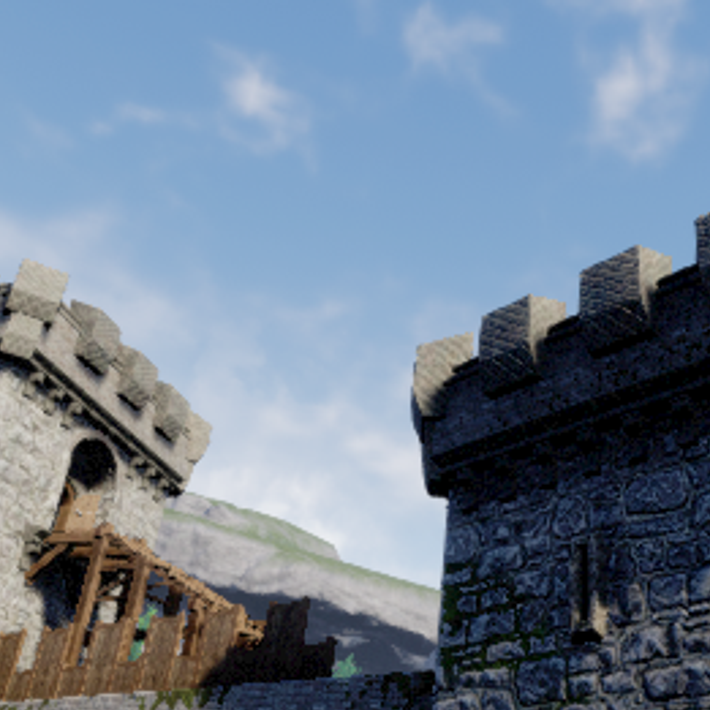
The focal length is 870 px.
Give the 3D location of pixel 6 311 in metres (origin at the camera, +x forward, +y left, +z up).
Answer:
(29.66, 10.34, 1.14)

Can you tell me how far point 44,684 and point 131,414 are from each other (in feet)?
36.3

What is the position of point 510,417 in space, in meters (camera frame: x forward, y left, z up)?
(17.04, -3.16, -1.28)

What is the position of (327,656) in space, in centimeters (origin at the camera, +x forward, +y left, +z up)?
(2064, 54, -724)

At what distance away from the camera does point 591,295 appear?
16.1 metres

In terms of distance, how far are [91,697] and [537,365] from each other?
14.9 meters

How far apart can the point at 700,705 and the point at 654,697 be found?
0.81 m

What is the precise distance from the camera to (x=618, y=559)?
14.1 metres

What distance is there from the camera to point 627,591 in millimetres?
13678

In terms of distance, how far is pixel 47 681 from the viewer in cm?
2548

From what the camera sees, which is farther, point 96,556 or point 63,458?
point 63,458

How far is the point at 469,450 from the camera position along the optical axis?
57.7 feet

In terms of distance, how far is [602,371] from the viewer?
1570 cm

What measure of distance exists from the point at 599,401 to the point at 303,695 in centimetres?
991

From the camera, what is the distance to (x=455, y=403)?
18533 millimetres

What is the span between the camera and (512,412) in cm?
1706

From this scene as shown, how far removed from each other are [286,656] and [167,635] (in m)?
4.12

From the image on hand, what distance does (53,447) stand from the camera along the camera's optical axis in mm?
30726

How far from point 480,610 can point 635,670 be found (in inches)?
146
